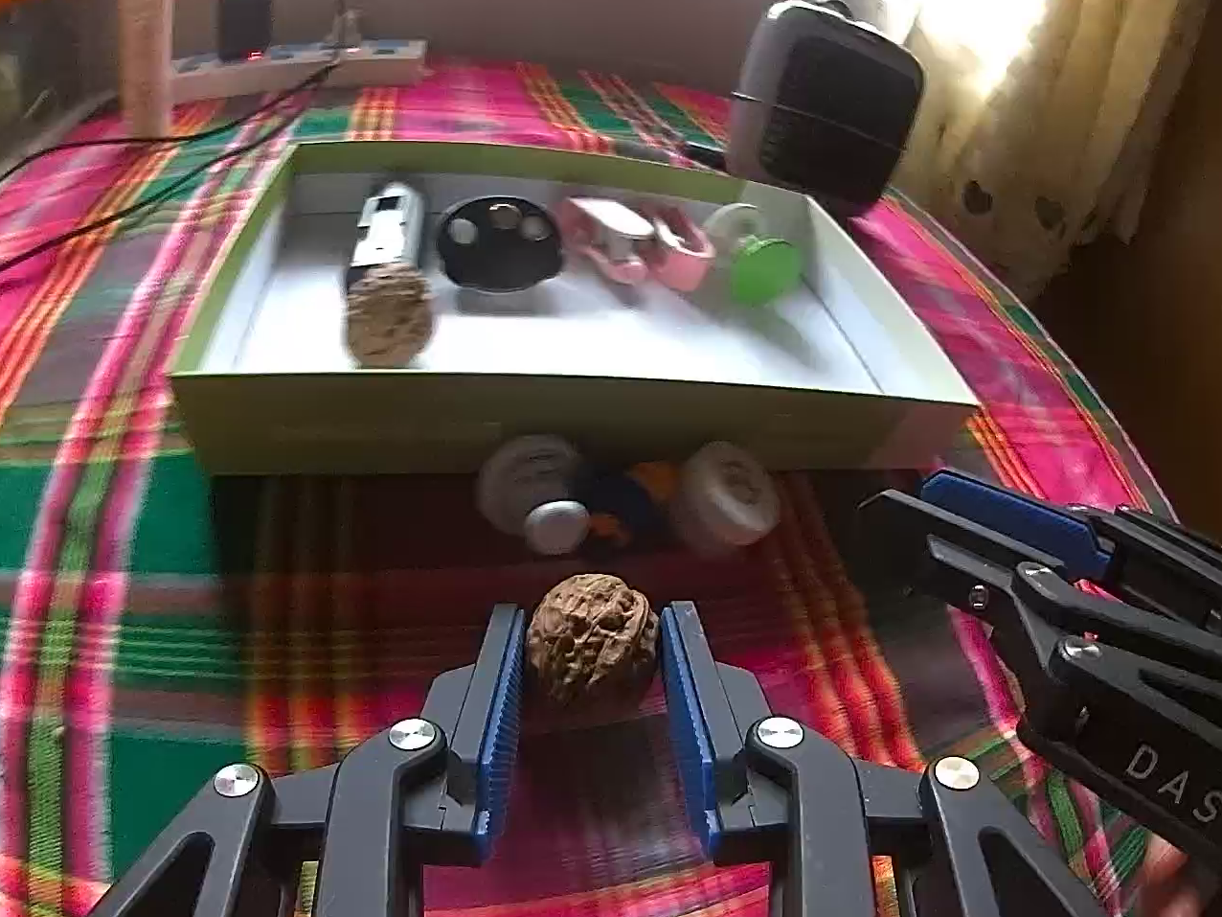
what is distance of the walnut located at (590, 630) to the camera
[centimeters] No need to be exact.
About 11cm
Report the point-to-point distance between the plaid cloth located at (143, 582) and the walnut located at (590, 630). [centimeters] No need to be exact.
About 11cm
